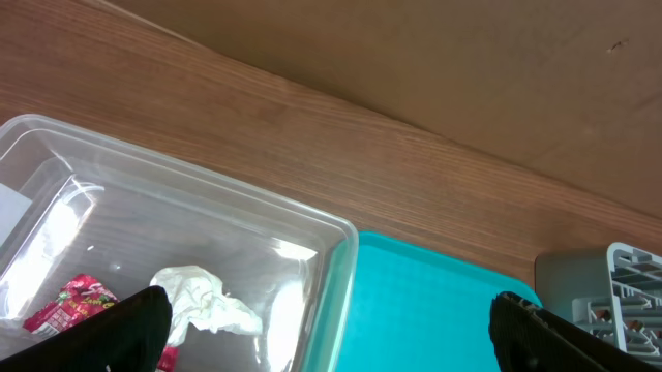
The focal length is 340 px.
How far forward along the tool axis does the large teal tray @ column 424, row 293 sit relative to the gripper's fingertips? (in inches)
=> 10.0 in
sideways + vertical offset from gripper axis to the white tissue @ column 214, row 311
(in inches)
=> 4.4 in to the left / 6.9 in down
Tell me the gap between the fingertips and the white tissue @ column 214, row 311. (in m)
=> 0.264 m
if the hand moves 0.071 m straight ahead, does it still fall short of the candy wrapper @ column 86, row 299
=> yes
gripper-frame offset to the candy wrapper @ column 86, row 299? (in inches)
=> 8.8 in to the left / 6.1 in down / 6.2 in forward
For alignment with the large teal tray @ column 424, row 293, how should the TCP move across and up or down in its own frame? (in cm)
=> 11.8 cm to the right / 23.8 cm down
